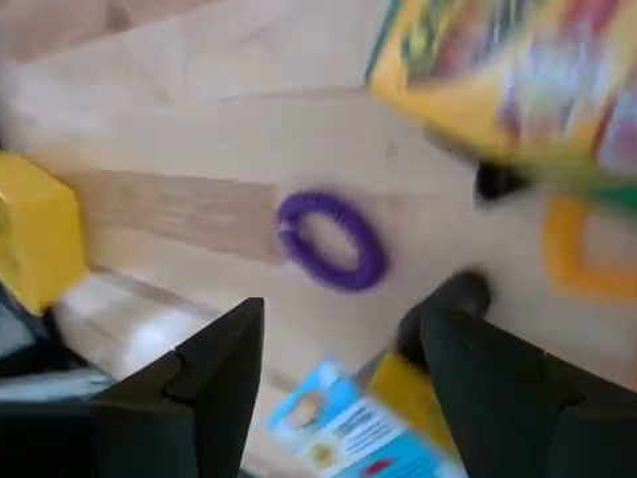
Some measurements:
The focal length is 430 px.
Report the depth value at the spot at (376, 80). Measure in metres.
0.126
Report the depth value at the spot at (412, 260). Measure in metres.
0.185
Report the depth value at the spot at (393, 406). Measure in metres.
0.161
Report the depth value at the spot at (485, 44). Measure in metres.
0.107
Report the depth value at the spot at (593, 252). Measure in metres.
0.141
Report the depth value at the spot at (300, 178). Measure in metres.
0.208
